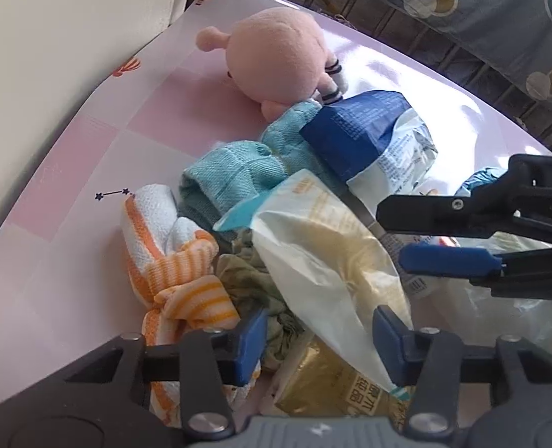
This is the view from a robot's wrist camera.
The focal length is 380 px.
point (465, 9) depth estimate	42.3 inches.
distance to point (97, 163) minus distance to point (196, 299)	3.1 inches.
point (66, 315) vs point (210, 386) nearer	Point (210, 386).
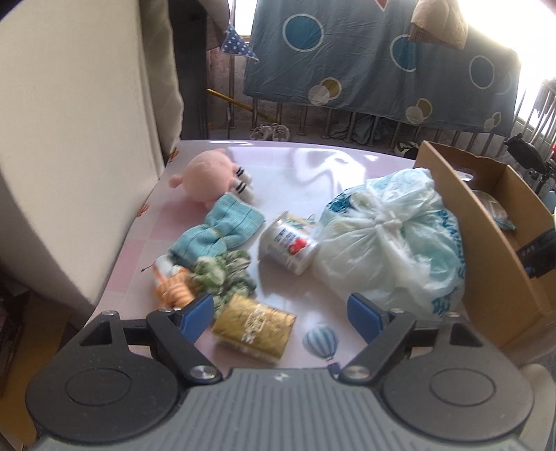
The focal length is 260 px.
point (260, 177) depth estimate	19.7 inches.
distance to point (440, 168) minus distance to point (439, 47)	-22.4 inches.
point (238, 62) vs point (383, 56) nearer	Point (383, 56).
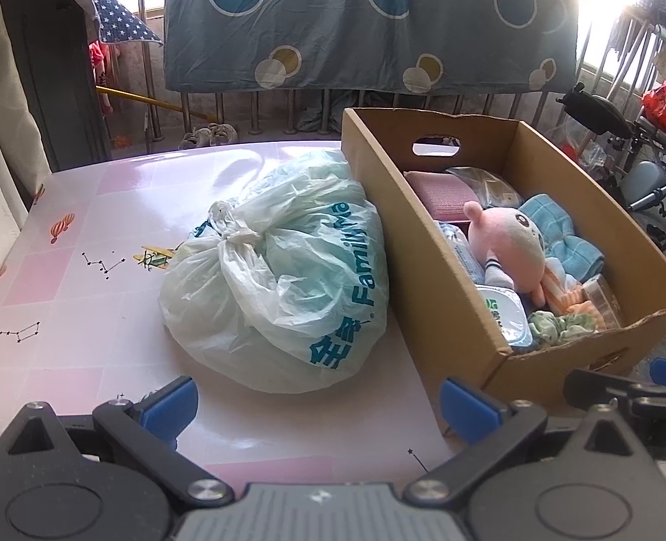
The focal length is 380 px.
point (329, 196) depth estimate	13.5 inches.
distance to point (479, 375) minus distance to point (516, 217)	-5.4 inches.
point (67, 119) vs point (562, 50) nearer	Point (67, 119).
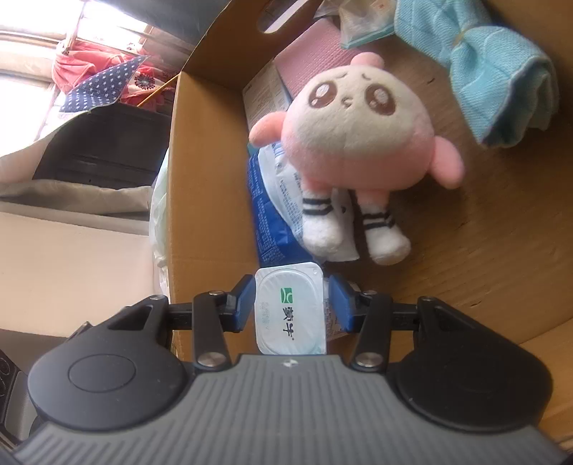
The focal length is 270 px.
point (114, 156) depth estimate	28.8 inches.
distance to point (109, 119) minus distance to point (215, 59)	18.3 inches.
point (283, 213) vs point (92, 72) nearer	Point (283, 213).
